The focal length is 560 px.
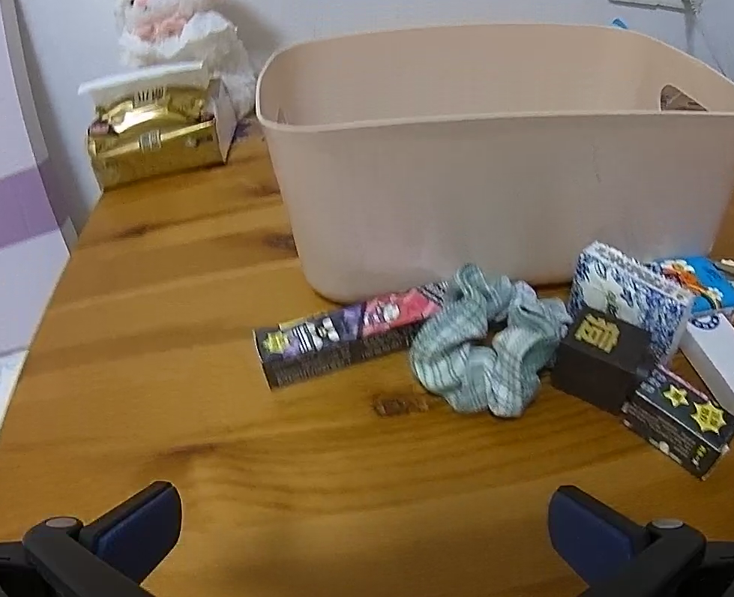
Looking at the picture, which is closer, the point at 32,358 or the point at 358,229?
the point at 358,229

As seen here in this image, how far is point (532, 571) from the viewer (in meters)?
0.20

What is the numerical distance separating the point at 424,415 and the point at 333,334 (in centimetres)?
6.2

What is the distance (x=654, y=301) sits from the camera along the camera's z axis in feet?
0.83

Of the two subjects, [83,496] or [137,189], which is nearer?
[83,496]

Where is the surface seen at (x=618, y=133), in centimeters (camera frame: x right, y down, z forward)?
(12.4, -8.5, 25.2)

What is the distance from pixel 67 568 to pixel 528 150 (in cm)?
25.0

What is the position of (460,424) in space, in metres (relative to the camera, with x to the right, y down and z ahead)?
(0.045, 0.060, 0.264)

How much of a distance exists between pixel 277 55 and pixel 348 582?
0.34m

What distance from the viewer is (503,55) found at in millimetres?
420

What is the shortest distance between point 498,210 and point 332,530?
6.93 inches

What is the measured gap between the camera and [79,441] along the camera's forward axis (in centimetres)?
27.9

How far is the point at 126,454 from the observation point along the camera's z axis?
0.882 feet

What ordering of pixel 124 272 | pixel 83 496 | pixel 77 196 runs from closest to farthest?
pixel 83 496 < pixel 124 272 < pixel 77 196

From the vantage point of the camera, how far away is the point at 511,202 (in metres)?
0.28

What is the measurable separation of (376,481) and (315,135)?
0.16 m

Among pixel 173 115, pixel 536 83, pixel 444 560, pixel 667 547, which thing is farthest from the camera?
pixel 173 115

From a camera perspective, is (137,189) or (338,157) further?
(137,189)

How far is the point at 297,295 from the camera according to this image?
1.157 ft

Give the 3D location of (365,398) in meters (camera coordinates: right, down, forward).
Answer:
(-0.001, 0.051, 0.283)

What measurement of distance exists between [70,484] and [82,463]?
0.01 m

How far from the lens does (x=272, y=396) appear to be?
11.45 inches

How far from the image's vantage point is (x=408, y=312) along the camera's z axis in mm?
292
